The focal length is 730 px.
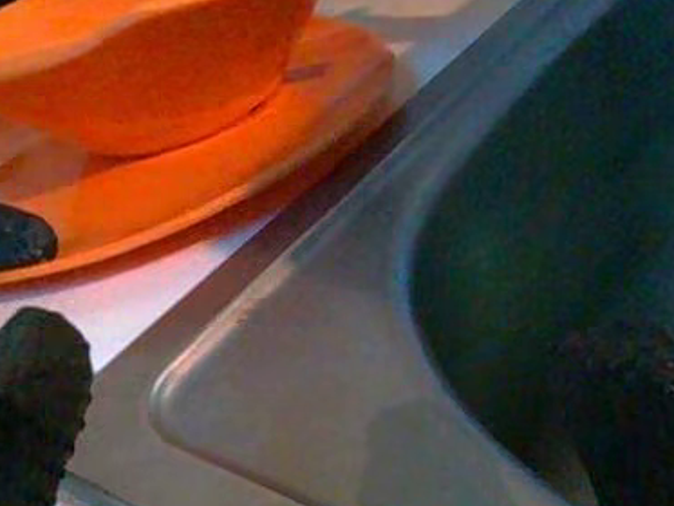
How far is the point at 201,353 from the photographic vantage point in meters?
0.18

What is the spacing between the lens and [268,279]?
20.0 centimetres

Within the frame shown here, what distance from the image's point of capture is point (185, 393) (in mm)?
167

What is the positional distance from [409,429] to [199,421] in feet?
0.15

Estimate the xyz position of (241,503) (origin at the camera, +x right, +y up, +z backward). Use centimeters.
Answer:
(-1.8, -4.7, -13.4)

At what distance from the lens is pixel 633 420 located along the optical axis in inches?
3.36

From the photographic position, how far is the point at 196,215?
0.749 ft

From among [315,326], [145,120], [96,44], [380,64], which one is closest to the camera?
[315,326]

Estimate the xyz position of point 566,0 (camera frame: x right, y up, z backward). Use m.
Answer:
(0.100, 0.110, -0.332)

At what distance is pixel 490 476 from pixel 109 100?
0.600 ft

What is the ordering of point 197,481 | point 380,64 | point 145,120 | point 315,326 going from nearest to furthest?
point 197,481 < point 315,326 < point 145,120 < point 380,64

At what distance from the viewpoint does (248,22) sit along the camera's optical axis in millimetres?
245

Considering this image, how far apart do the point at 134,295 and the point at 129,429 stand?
61 mm

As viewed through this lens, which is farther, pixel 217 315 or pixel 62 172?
pixel 62 172

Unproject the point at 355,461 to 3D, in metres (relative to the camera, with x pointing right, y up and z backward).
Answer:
(0.003, -0.040, -0.137)

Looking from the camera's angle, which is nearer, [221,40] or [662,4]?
[221,40]

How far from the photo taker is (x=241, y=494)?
0.445ft

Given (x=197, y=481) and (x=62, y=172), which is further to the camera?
(x=62, y=172)

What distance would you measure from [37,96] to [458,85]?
6.00 inches

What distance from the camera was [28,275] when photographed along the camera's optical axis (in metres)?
0.22

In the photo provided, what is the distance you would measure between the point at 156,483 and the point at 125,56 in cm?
14.4

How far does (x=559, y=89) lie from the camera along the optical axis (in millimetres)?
304

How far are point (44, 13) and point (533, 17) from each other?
219 millimetres
